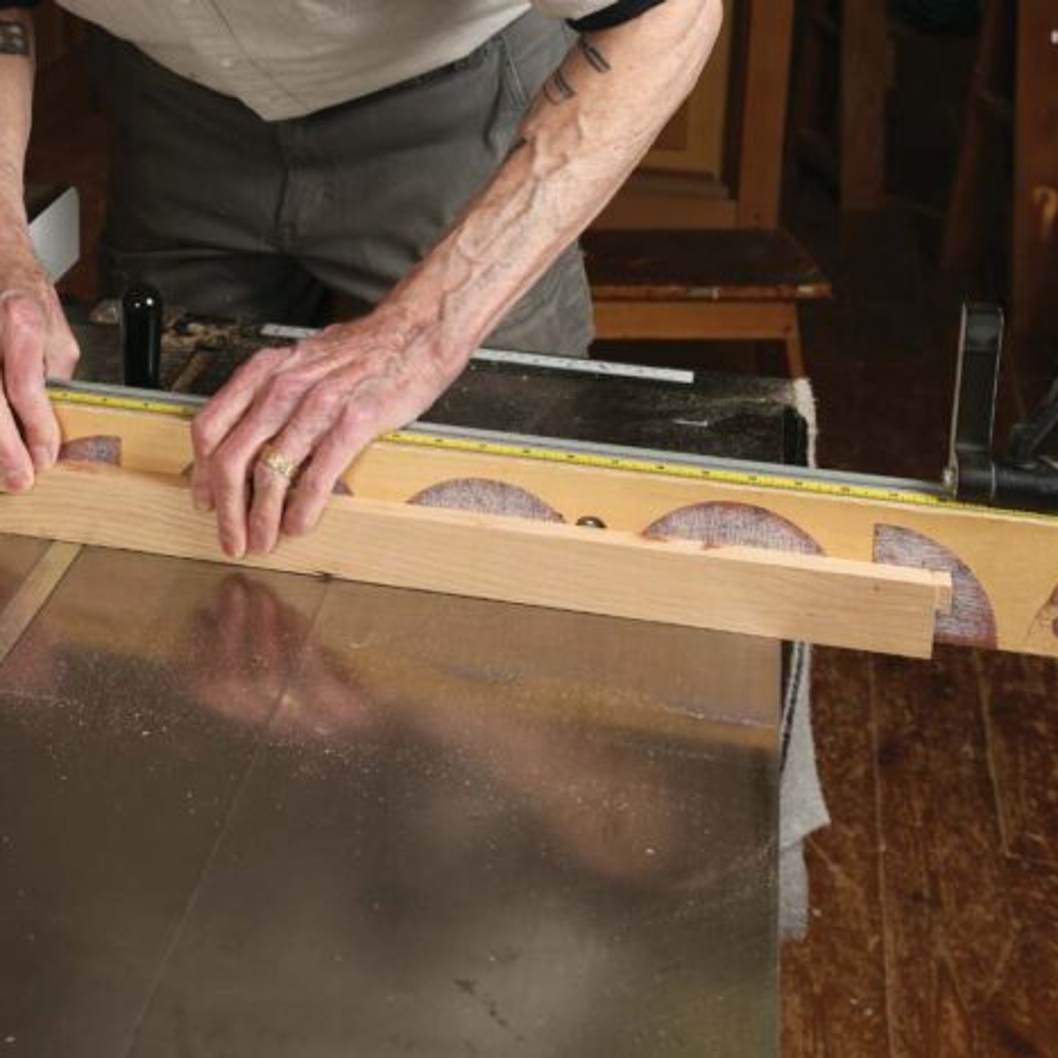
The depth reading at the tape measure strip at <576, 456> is 2.1 metres.
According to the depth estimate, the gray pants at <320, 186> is 2.6 metres from the camera.
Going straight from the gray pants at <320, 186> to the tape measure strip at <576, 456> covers 0.6 metres.
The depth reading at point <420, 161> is 2.6 metres.
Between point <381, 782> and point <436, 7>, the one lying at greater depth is point <436, 7>.
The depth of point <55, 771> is 1.9 metres.
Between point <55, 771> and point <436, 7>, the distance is 0.8 metres.
